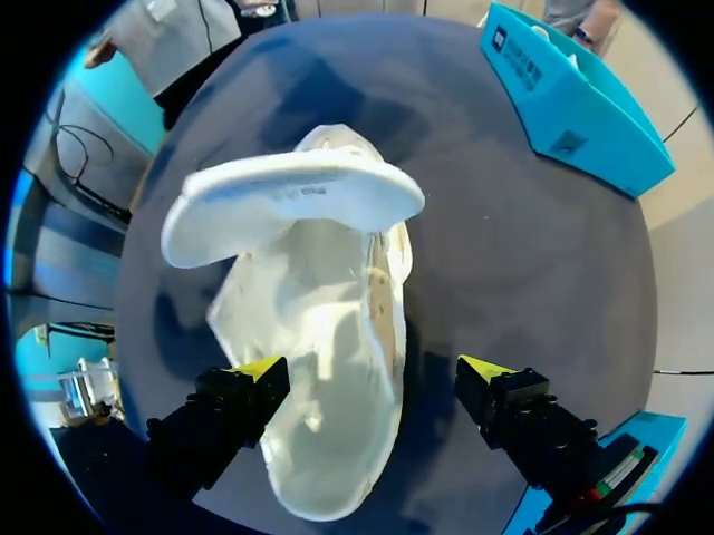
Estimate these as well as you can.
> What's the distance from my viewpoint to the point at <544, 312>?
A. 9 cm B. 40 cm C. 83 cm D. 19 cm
D
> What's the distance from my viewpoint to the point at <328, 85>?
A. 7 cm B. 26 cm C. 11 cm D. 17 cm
B
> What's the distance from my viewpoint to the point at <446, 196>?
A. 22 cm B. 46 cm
A
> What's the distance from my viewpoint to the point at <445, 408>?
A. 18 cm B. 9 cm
A
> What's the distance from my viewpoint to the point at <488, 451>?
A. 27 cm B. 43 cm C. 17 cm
C
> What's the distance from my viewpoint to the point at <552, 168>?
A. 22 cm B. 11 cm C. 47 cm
A
